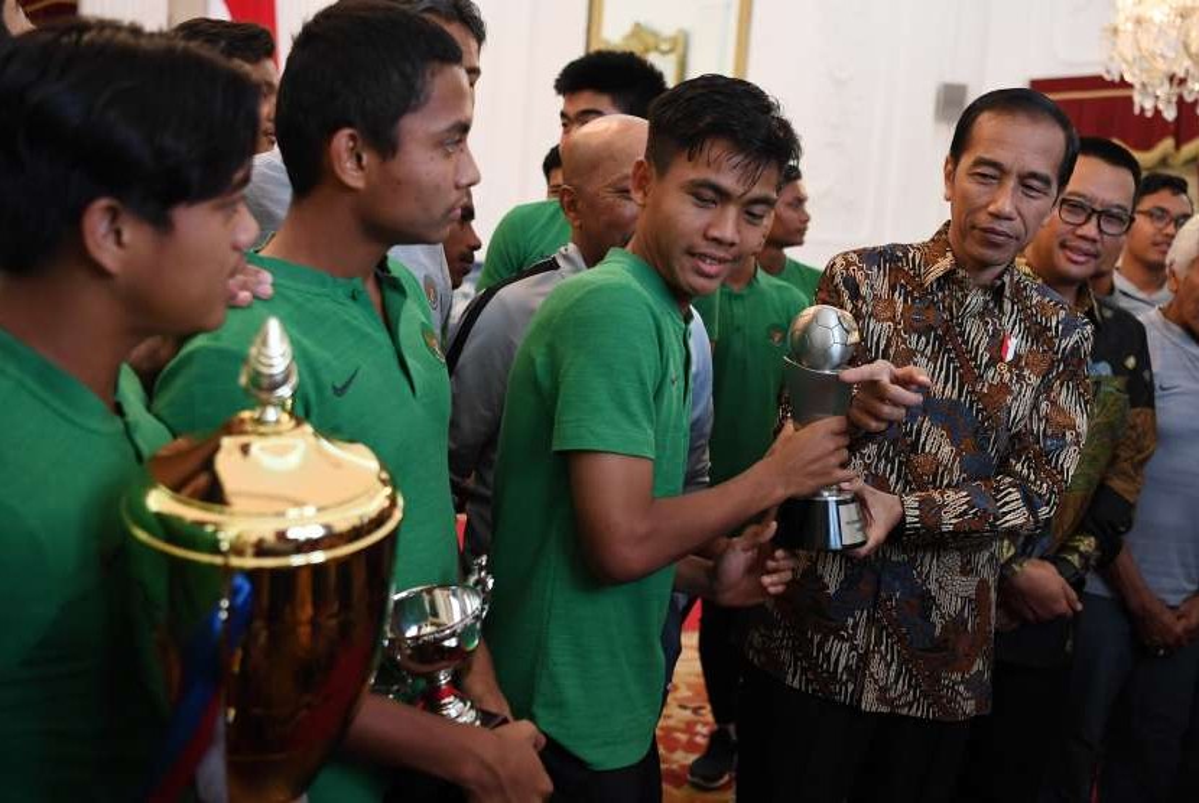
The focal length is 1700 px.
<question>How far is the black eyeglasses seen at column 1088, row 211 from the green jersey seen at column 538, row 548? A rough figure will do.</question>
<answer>4ft</answer>
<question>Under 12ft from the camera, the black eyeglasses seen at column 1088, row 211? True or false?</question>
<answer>true</answer>
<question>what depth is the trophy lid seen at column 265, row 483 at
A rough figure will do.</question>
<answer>4ft</answer>
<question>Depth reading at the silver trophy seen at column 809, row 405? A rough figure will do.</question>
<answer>7ft</answer>
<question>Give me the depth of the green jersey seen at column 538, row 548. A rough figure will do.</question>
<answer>6ft</answer>
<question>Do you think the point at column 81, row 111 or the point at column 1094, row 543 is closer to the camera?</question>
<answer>the point at column 81, row 111</answer>
